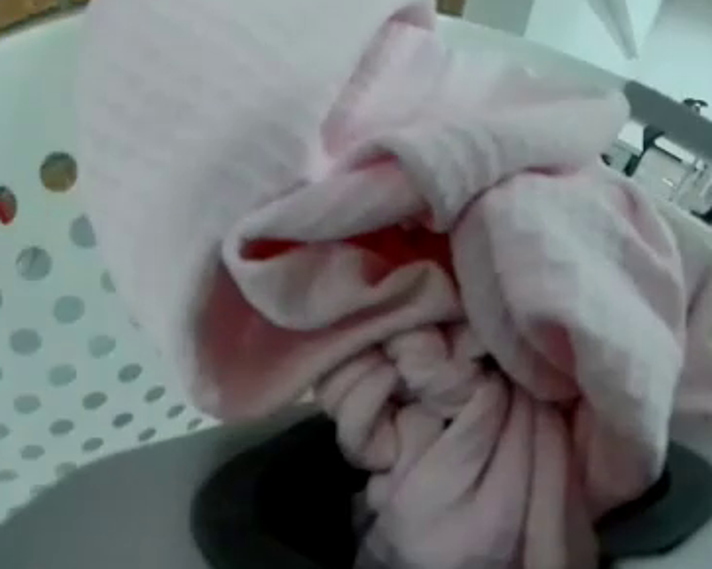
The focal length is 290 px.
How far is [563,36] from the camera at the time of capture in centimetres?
58.2

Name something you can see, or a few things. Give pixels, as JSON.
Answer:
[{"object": "pink garment", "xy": [493, 295]}]

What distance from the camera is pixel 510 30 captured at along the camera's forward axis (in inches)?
20.09

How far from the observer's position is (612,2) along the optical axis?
34.78 inches

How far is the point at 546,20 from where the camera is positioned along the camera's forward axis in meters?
0.489

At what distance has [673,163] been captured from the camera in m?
2.476

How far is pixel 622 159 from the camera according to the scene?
73.5 cm
